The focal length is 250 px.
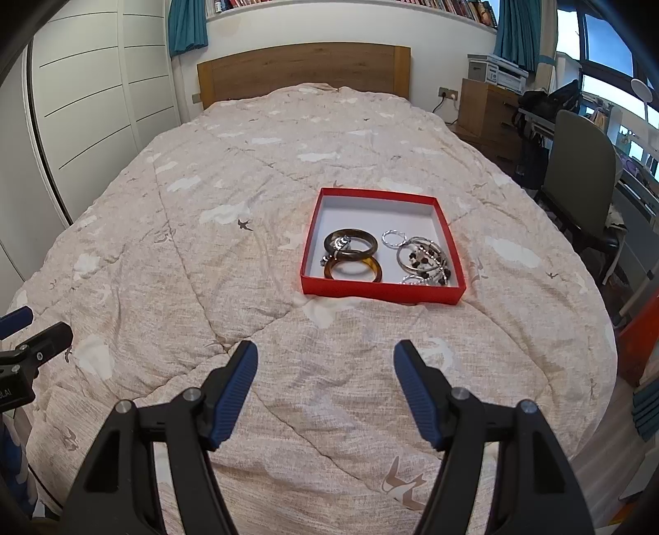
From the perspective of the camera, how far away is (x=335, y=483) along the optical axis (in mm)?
161

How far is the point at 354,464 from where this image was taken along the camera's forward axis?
170 millimetres

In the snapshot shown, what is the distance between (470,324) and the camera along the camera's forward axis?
0.268 metres

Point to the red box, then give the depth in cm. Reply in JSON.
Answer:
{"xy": [381, 288], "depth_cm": 28.4}

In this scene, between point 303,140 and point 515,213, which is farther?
point 303,140

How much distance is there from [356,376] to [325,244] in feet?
0.630

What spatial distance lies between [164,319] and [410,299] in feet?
1.073

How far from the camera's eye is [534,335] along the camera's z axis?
0.239 m

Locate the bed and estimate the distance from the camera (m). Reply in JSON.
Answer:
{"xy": [206, 288], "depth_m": 0.321}

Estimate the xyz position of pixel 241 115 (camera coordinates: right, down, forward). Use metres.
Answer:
(-0.451, -0.867, 1.099)

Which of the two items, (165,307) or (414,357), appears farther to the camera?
(165,307)

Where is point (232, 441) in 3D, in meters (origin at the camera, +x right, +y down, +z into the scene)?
(-0.089, 0.155, 0.191)

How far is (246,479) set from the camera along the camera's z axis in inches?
6.58

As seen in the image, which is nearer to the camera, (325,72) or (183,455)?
(183,455)

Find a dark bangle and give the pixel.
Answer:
[351, 244]

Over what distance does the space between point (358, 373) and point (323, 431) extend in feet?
0.223

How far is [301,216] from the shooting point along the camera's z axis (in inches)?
16.49

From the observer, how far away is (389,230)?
0.394 m

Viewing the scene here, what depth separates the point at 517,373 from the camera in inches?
8.49

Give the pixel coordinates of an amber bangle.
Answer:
(353,270)

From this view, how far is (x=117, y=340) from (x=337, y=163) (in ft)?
1.977
